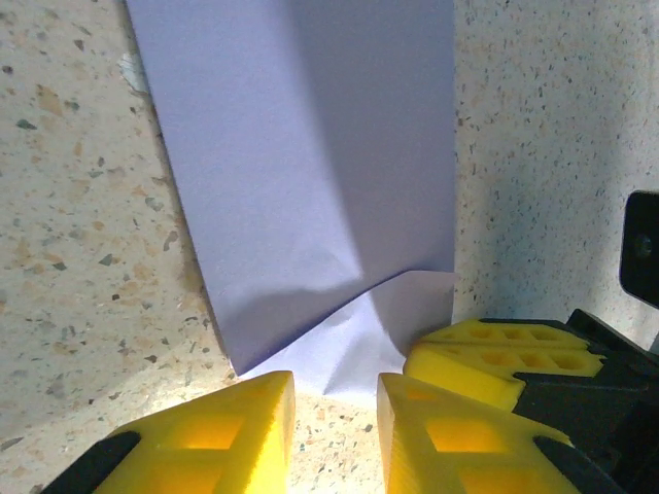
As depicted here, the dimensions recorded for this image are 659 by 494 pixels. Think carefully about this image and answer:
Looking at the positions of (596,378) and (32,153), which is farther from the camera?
(596,378)

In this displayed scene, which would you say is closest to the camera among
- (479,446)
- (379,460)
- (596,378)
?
(479,446)

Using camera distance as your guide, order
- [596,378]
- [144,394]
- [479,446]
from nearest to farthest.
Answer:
1. [479,446]
2. [144,394]
3. [596,378]

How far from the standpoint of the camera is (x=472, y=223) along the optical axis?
0.167 m

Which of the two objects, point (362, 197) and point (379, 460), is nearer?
point (362, 197)

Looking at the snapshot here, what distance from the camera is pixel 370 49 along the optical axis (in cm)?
11.7

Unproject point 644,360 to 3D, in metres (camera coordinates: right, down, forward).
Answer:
(0.111, 0.040, 0.140)

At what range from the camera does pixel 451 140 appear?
0.148m

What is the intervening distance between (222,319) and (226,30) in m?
0.071

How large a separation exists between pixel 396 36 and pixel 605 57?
0.158 meters

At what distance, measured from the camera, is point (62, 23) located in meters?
0.074

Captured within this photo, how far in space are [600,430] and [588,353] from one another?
0.027m

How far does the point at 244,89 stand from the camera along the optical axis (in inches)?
3.83

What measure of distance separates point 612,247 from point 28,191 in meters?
0.322

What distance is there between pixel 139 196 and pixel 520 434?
0.087 meters

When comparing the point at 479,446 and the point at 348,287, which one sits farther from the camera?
the point at 348,287

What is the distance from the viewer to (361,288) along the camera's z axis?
135 mm

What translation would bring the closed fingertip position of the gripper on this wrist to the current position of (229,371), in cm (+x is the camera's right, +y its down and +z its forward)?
(-2.9, 0.0, 1.8)

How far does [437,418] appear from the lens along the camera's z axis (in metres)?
0.070

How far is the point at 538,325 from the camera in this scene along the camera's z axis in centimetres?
16.1

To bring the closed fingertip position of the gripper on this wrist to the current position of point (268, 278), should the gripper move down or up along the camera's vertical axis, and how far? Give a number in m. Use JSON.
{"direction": "up", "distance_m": 0.025}

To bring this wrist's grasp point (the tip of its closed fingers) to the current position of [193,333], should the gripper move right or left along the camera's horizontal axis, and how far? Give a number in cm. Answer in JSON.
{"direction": "left", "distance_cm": 3.6}

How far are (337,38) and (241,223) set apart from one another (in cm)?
5.8

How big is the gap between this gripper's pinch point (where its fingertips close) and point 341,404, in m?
0.052

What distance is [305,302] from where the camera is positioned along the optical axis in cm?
12.2

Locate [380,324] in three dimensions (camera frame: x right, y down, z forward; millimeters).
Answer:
(18, 28, 144)

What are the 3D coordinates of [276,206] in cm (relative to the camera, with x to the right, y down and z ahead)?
(-1.4, -1.1, 10.9)
